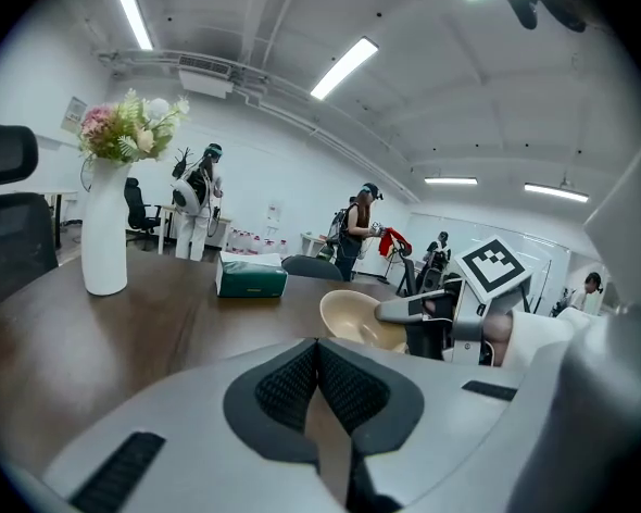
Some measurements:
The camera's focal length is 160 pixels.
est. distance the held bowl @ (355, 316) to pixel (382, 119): 4.2 metres.
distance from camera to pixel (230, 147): 2.4 metres.
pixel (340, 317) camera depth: 0.2 metres.
